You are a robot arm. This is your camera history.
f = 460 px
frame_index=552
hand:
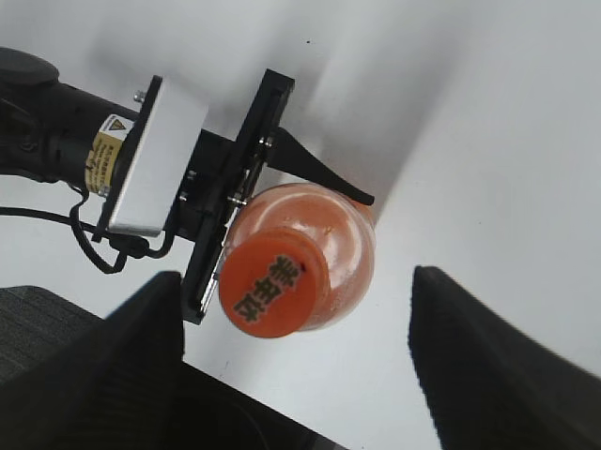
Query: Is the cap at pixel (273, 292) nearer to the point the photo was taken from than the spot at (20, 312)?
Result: yes
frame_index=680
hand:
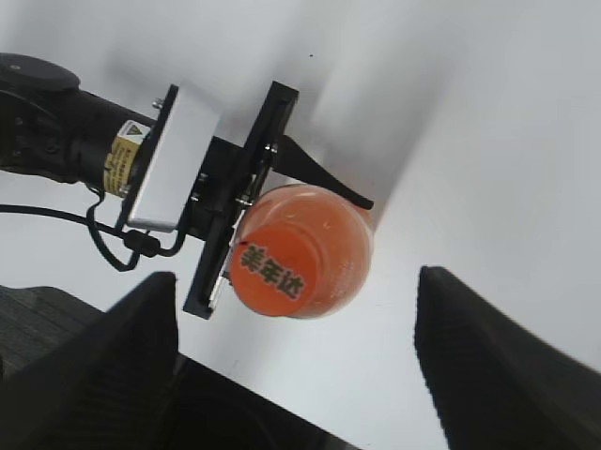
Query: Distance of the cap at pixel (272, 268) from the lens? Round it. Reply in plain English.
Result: It's about 14 centimetres away.
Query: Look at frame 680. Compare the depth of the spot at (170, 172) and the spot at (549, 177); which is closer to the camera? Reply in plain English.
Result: It's the spot at (170, 172).
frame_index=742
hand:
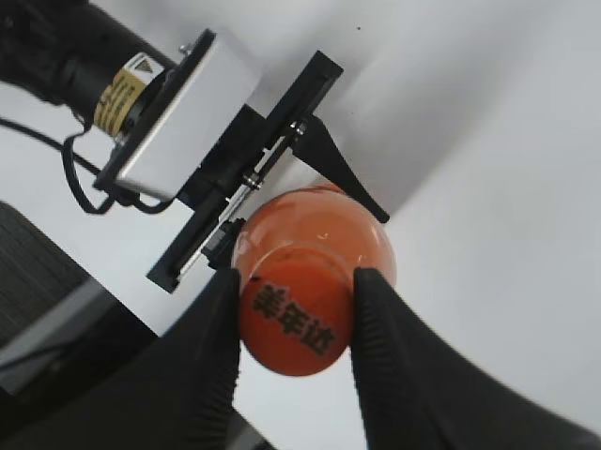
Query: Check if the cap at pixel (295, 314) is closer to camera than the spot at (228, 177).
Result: yes
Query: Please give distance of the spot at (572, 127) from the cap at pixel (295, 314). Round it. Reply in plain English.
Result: My estimate is 30 centimetres.
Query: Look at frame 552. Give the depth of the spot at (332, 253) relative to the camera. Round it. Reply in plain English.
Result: Roughly 16 centimetres from the viewpoint.
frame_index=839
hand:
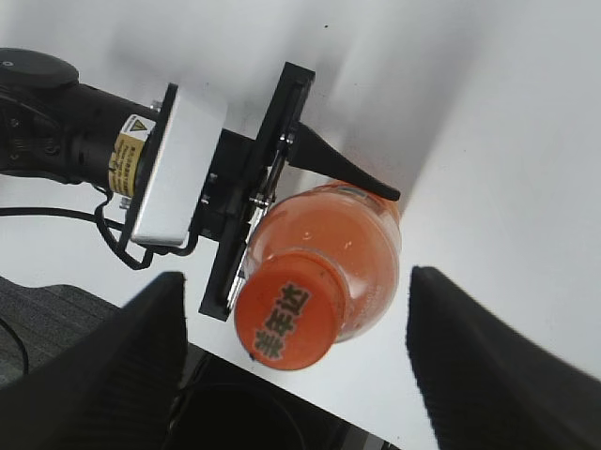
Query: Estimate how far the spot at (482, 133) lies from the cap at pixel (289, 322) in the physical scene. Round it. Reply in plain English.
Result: About 26 centimetres, straight-line.
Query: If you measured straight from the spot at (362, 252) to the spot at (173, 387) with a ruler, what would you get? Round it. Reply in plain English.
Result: They're about 7 centimetres apart.
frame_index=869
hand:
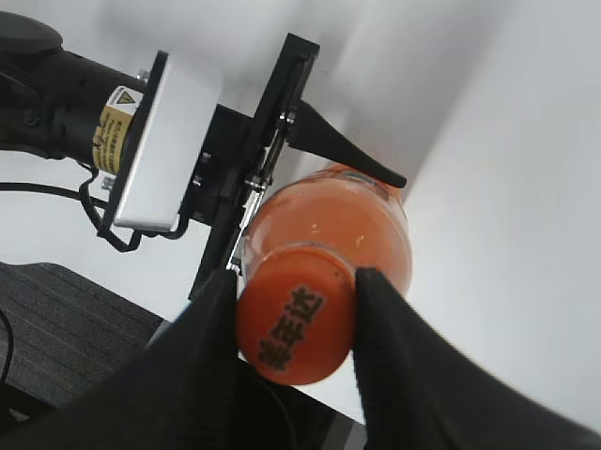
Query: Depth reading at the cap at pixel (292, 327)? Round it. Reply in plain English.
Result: About 10 centimetres.
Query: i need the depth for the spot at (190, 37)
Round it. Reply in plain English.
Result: 35 centimetres.
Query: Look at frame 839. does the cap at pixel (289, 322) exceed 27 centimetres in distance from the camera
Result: no
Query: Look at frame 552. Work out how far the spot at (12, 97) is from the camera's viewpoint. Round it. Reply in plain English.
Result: Roughly 24 centimetres from the viewpoint.
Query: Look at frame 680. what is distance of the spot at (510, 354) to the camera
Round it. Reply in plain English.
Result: About 8 centimetres.
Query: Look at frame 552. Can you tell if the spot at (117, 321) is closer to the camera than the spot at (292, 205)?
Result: yes
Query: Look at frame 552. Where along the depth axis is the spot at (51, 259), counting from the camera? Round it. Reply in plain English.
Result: I'd estimate 41 centimetres.
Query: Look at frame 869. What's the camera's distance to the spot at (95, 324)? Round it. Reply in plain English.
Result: Roughly 127 centimetres.
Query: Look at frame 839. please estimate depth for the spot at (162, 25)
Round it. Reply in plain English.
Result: The spot at (162, 25) sits about 38 centimetres away.
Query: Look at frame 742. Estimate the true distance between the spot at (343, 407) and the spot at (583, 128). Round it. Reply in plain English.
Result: Roughly 27 centimetres.
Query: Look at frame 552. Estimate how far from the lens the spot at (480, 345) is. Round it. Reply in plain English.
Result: Approximately 8 centimetres.
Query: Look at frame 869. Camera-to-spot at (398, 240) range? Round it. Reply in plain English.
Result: 15 centimetres from the camera.
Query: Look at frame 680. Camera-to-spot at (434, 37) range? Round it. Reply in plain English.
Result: Its depth is about 36 centimetres.
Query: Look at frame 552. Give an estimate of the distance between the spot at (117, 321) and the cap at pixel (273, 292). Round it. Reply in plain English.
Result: approx 4 centimetres
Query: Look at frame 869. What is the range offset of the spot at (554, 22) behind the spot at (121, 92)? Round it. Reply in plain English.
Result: That's about 6 centimetres.
